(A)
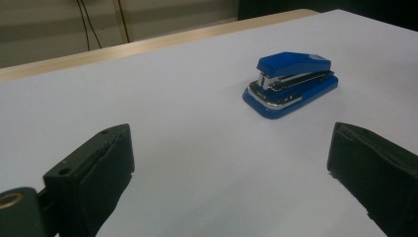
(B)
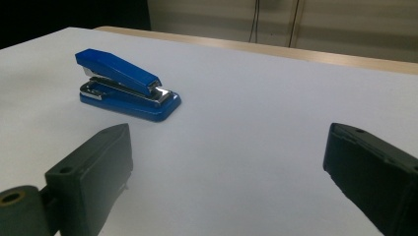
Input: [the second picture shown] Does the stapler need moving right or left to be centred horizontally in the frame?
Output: right
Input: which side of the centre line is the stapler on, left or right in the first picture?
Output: right
